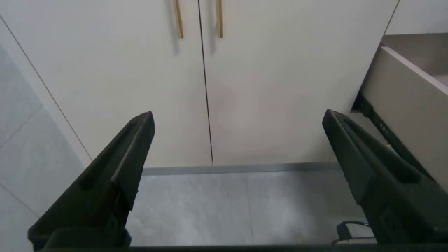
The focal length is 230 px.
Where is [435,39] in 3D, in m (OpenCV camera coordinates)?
(0.594, -0.252, 0.621)

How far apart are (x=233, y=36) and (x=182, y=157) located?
44.2cm

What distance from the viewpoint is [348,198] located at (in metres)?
0.82

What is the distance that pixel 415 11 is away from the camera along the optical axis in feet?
1.56

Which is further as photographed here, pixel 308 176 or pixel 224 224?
pixel 308 176

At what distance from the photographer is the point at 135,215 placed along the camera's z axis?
80.2 centimetres

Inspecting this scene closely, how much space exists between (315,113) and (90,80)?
61.8cm

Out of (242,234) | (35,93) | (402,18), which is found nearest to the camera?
(402,18)

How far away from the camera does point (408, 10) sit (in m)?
0.47

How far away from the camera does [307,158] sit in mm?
798

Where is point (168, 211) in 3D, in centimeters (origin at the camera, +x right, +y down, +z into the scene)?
(-19.7, 29.8, 81.3)

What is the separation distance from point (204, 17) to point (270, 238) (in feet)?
2.22

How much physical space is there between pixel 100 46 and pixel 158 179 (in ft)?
1.83

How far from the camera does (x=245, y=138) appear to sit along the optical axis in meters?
0.73

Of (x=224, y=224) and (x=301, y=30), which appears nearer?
(x=301, y=30)

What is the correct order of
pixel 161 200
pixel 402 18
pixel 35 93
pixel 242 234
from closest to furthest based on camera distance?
pixel 402 18 < pixel 35 93 < pixel 242 234 < pixel 161 200

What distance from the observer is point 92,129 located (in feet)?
2.21

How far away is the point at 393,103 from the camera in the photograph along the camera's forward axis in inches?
20.16

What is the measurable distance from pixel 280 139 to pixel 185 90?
13.54 inches

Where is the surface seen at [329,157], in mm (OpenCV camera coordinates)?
(377, 99, 794)

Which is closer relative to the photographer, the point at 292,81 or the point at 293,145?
the point at 292,81

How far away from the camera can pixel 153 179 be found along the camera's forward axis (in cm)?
90.6

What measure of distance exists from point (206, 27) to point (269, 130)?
1.185 feet
